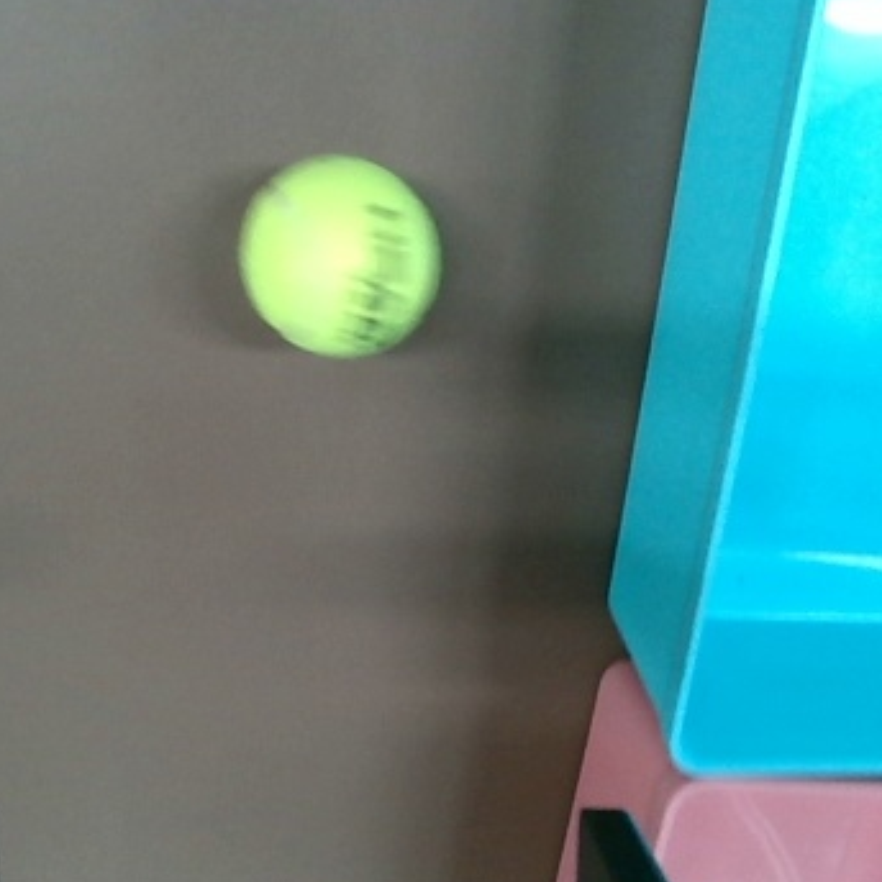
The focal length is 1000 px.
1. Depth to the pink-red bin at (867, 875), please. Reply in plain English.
From the lens, the pink-red bin at (867, 875) is about 500 millimetres away.
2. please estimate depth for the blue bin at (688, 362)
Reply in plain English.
Looking through the camera, the blue bin at (688, 362) is about 351 millimetres away.
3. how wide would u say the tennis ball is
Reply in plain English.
The tennis ball is roughly 69 millimetres across.
